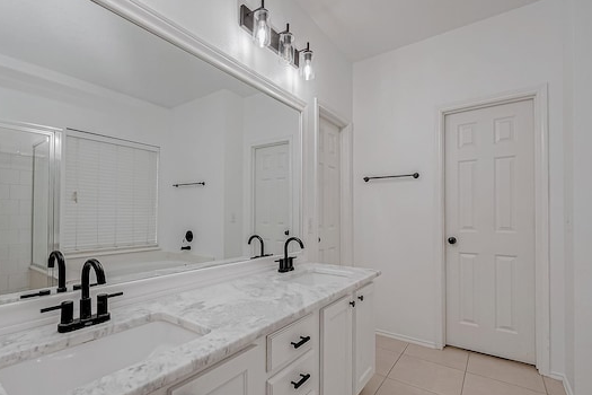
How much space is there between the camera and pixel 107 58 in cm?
113

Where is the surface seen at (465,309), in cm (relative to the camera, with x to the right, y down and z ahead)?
(149, 101, 265)

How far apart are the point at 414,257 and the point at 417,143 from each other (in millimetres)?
1067

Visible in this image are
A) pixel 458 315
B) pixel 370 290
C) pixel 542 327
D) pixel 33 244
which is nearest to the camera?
pixel 33 244

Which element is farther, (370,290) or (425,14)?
(425,14)

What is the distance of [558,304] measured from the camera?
2.22m

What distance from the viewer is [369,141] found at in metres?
3.08

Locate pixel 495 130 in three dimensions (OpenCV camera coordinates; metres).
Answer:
(1.67, -0.56, 2.63)

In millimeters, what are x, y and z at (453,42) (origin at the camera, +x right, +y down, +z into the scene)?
(1376, -1360, 2763)

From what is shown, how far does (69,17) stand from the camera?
1008mm

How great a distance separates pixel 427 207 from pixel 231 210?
6.25 ft

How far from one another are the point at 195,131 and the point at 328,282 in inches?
43.6

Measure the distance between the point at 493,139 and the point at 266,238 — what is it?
6.99 ft

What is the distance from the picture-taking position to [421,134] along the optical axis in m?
2.83

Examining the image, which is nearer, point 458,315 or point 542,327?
point 542,327

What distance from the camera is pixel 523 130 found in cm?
252

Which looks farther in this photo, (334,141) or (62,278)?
(334,141)

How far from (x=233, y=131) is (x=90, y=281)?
1083 millimetres

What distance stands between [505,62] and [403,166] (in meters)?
1.09

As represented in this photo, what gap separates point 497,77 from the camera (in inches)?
101

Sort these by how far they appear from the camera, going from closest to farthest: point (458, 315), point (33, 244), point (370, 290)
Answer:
point (33, 244), point (370, 290), point (458, 315)

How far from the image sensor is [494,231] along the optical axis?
8.45ft

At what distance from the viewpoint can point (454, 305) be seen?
2691 mm
